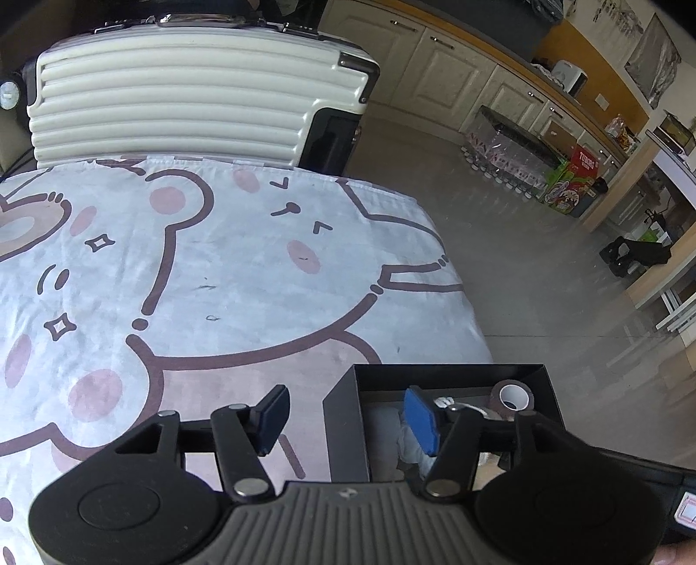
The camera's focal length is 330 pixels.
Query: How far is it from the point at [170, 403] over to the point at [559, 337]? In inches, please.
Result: Best guess: 33.9 in.
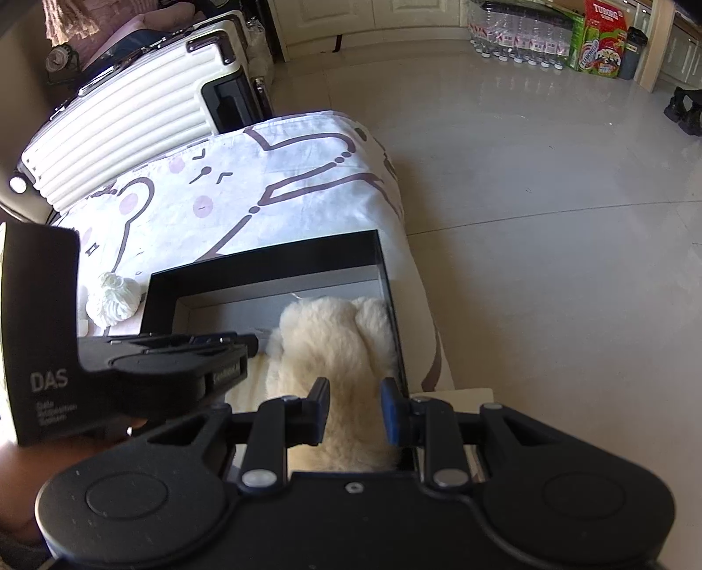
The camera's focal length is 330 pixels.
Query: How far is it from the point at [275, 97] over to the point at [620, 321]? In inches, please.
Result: Best guess: 41.2 in.
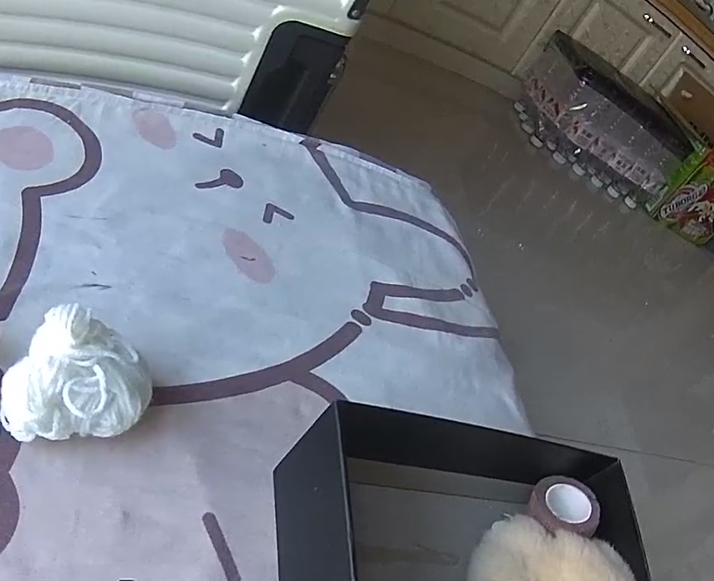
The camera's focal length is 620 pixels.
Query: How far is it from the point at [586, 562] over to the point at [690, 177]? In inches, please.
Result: Best guess: 56.7 in.
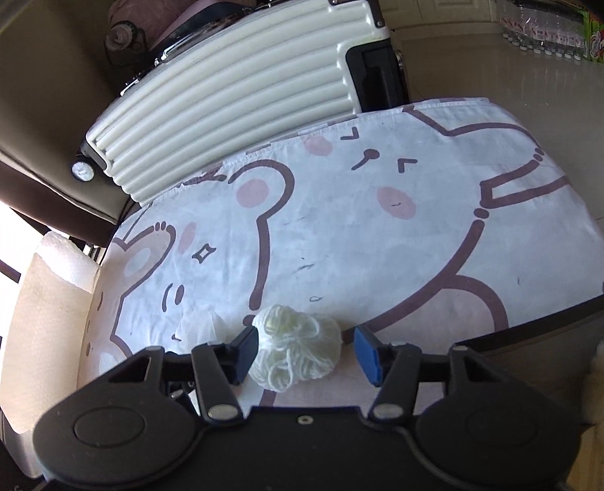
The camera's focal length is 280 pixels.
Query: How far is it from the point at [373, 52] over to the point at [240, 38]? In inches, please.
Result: Best guess: 6.4 in.
